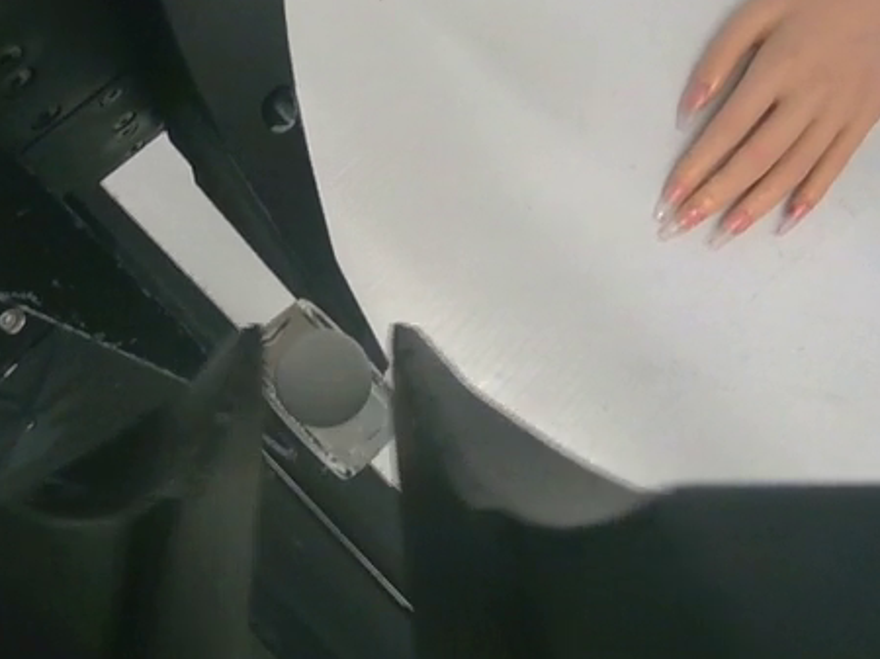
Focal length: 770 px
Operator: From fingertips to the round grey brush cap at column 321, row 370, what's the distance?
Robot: 0.8 cm
